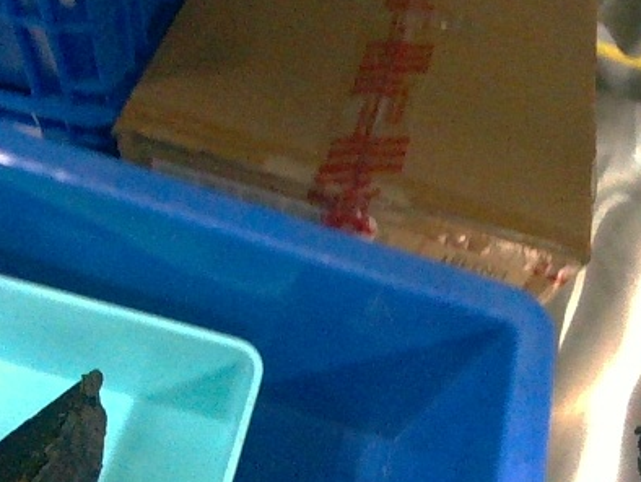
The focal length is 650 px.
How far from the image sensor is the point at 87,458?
0.090m

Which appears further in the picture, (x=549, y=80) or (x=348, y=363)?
(x=549, y=80)

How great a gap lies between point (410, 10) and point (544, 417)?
1.513 feet

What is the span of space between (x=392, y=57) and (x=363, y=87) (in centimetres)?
4.8

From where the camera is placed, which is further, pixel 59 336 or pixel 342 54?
pixel 342 54

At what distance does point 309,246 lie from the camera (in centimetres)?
26.1

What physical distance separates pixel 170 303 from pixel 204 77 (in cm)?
26.4

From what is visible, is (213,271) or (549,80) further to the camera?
(549,80)

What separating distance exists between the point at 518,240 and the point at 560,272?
4.9 cm

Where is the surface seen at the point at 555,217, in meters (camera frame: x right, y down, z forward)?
(0.185, -0.018, 0.514)

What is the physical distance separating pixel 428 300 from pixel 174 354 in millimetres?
127

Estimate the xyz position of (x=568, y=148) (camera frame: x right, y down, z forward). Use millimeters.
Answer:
(211, -78, 554)

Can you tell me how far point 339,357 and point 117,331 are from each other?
10.6 centimetres

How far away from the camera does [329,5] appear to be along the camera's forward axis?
0.593 metres

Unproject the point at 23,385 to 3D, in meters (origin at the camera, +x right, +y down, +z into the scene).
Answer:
(-0.170, 0.083, 0.368)

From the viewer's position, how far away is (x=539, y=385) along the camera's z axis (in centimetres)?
24.8

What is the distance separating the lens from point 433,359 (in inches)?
11.61

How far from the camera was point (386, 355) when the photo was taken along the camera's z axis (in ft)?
0.997

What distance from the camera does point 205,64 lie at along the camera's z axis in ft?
1.741

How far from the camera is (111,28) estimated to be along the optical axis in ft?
1.512

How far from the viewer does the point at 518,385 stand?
0.246 metres
